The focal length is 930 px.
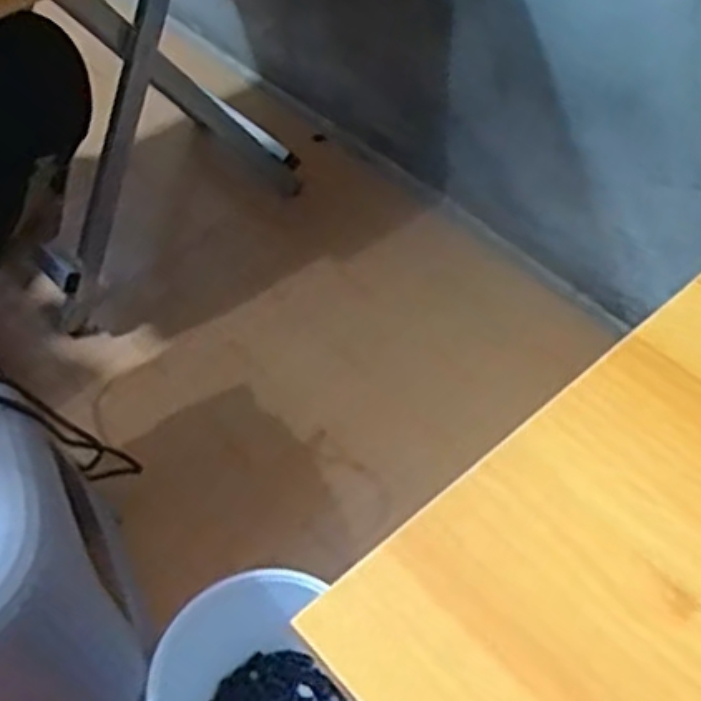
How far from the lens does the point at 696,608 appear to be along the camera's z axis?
1.091ft

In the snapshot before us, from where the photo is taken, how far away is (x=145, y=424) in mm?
1042

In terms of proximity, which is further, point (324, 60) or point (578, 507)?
point (324, 60)

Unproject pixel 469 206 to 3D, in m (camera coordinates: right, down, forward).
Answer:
(0.148, -0.179, 1.147)

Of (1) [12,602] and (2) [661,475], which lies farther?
(1) [12,602]

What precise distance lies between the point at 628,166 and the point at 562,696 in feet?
2.166

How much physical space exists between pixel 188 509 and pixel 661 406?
2.159 ft

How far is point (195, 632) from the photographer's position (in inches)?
30.01

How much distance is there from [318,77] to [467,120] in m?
0.287

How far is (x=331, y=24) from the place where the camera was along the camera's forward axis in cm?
113.9

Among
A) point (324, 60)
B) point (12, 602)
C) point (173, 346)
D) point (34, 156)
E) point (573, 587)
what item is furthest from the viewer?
point (324, 60)

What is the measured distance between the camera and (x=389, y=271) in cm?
115.9

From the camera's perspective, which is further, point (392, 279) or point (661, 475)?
point (392, 279)

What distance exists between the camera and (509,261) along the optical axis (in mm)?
1142

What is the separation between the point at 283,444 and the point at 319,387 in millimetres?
111

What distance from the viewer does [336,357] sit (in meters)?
1.088

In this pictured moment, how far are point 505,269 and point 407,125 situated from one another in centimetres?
22.9

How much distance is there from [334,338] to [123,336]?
0.245 meters

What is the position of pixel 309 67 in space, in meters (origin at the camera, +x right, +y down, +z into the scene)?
(-0.056, -0.389, 1.258)

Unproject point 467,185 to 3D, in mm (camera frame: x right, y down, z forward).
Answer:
(144, -204, 1131)

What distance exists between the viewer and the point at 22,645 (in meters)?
0.601

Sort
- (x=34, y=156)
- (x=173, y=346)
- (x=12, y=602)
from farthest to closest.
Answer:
(x=173, y=346) > (x=34, y=156) > (x=12, y=602)

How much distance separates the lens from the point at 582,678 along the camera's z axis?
0.321m
